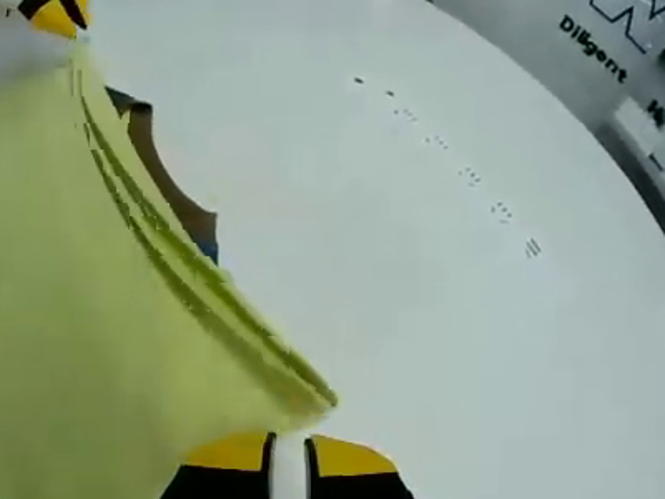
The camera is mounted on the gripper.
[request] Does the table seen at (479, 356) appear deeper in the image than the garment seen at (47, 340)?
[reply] yes
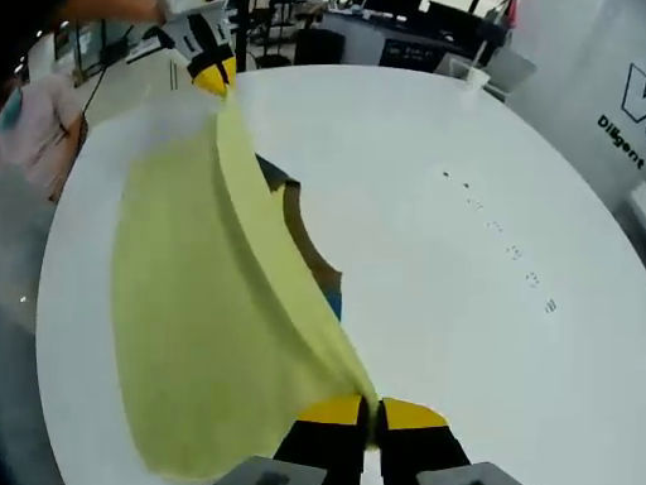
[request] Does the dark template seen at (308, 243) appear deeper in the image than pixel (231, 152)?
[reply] no
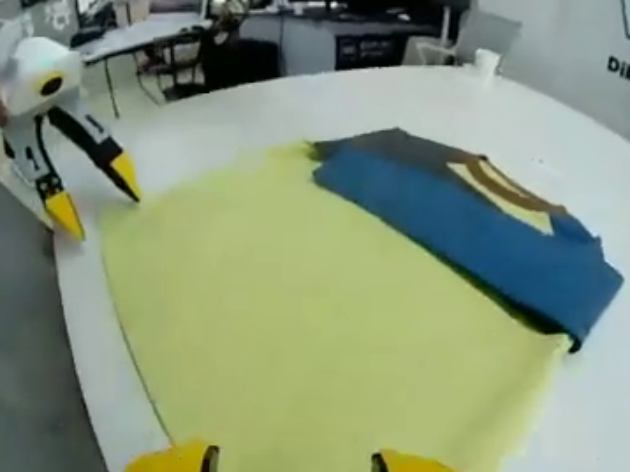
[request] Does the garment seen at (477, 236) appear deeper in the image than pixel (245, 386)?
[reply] yes
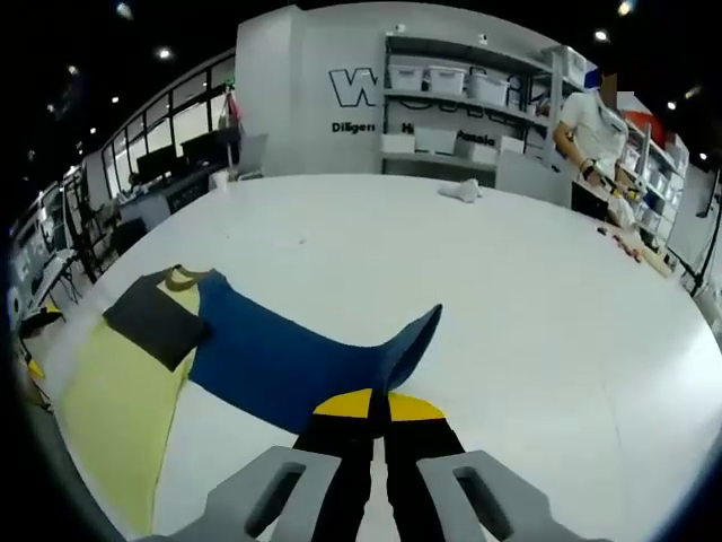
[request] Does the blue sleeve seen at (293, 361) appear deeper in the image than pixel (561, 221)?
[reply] no
